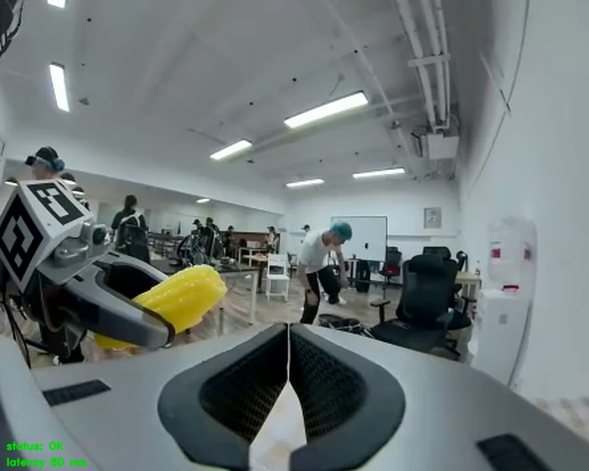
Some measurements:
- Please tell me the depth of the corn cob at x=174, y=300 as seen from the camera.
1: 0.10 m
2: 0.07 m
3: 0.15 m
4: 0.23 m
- 3
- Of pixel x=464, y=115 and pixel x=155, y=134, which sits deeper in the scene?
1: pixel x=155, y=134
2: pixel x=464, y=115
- 1
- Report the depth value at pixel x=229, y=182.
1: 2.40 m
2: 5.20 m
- 2
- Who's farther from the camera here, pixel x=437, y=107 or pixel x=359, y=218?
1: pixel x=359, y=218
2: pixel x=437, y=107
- 1
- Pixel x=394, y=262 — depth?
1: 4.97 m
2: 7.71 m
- 1
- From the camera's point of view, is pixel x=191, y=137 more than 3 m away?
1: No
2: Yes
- 2
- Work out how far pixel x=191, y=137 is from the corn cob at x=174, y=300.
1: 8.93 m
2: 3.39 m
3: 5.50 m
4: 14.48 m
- 3
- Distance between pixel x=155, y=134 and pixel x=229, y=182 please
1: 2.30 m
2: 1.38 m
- 1
